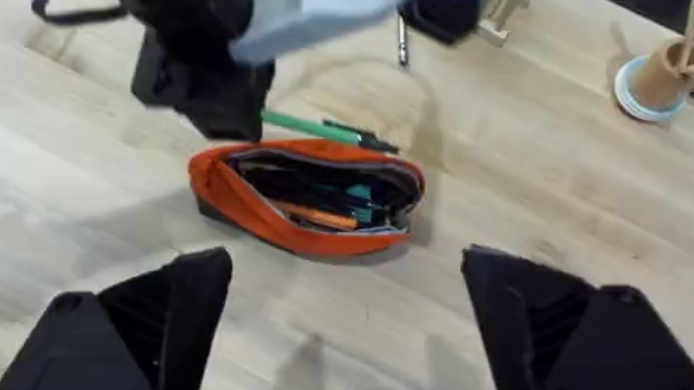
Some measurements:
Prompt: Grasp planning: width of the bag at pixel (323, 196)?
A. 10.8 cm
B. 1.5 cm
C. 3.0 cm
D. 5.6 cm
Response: A.

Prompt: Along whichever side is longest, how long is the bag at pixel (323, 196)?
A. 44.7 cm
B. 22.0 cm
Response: B.

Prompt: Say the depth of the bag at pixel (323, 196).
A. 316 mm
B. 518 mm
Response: B.

